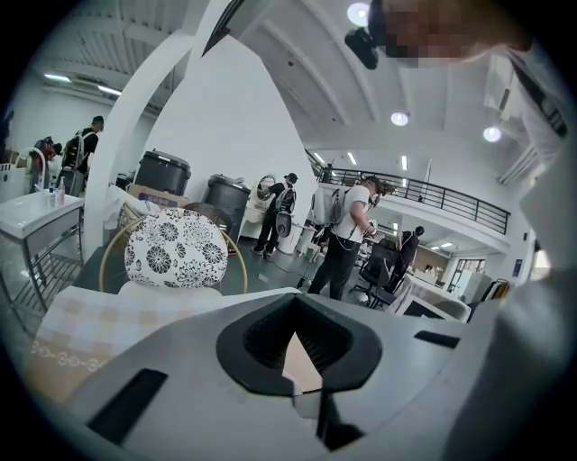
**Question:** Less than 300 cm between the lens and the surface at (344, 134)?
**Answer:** no

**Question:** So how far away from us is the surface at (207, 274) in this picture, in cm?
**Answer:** 47.6 cm

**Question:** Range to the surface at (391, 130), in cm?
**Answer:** 378.5 cm

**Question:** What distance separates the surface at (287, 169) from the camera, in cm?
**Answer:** 285.2 cm

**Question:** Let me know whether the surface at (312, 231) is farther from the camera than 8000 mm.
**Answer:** no

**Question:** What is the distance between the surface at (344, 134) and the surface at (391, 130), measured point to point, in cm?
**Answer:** 195.1 cm

